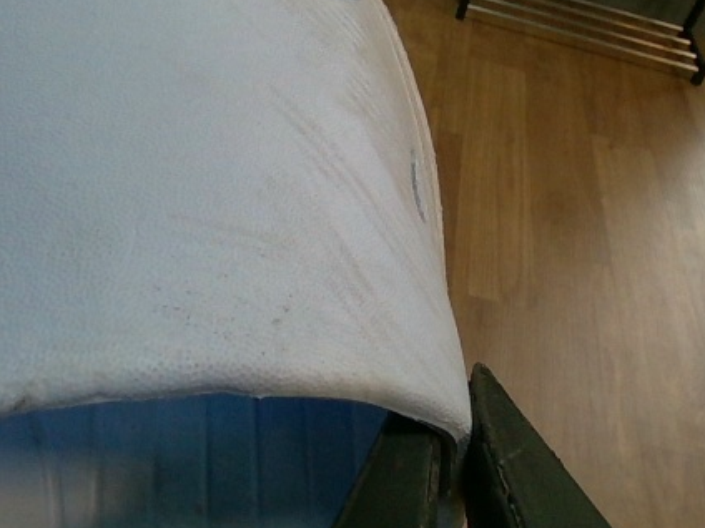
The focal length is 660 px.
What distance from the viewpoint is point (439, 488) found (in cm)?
7.8

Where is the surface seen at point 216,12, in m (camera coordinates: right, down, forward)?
(-0.018, -0.034, 0.090)

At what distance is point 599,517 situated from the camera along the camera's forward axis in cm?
6.8

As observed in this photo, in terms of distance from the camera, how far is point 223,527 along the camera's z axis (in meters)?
0.119

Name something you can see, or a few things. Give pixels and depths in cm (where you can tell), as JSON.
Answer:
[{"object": "pale blue slide", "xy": [132, 165], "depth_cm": 7.3}, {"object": "rack", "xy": [599, 14]}]

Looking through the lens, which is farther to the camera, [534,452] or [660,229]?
[660,229]

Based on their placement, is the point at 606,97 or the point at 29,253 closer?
the point at 29,253

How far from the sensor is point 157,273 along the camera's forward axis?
0.222 ft

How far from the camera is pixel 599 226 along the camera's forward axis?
0.859 metres

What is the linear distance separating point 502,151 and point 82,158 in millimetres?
902

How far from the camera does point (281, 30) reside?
0.093 meters

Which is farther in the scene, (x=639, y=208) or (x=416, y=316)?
(x=639, y=208)

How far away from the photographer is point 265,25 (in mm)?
92

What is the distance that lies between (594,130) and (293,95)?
3.396ft

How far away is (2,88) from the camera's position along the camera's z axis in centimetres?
7.7

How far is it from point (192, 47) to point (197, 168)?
0.020 m

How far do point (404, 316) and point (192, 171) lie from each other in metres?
0.030

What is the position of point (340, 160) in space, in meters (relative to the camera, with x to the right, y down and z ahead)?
(-0.001, -0.013, 0.085)
